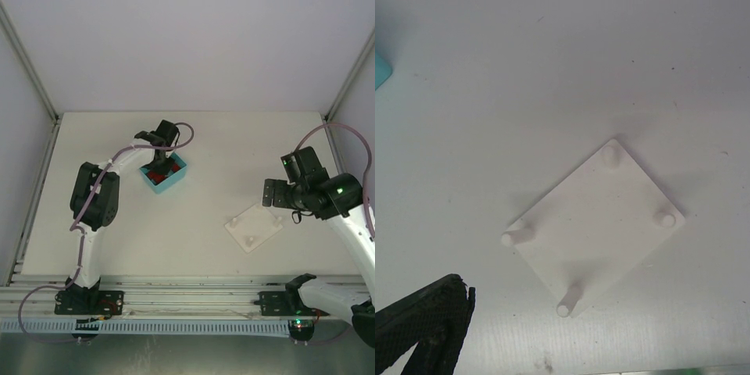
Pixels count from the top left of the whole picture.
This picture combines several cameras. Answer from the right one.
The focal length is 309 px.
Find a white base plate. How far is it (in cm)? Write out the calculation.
Pixel: (597, 225)
Endpoints: (538, 276), (651, 176)
Span in the image = √((651 - 538)² + (276 - 176)²) = 151 px
Physical span ≈ 16.1 cm
Distance = focal length · physical span / span in the image = 309 · 16.1 / 151 = 32.9 cm
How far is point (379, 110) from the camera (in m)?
0.365
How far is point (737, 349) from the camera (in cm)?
31.9
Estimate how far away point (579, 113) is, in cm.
35.1
